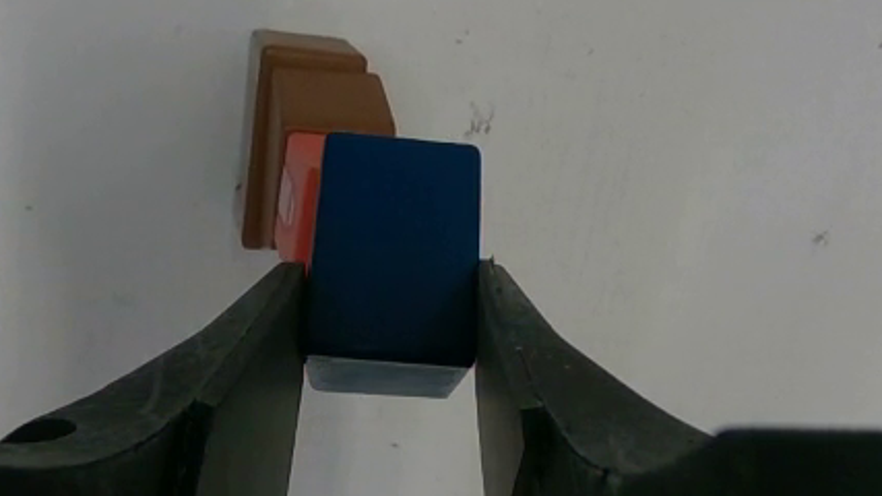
Input: Which way is the brown block @ (275, 50) from the gripper, left or right? Tell me briefly.
Output: Left, no doubt.
Input: Current distance from fingertips to the blue block @ (395, 251)? Tell me briefly.
Output: 1.0 cm.
Input: How far forward is the brown block @ (275, 50), measured from the fingertips along where the gripper points? Tell me briefly.
Output: Approximately 8.5 cm.
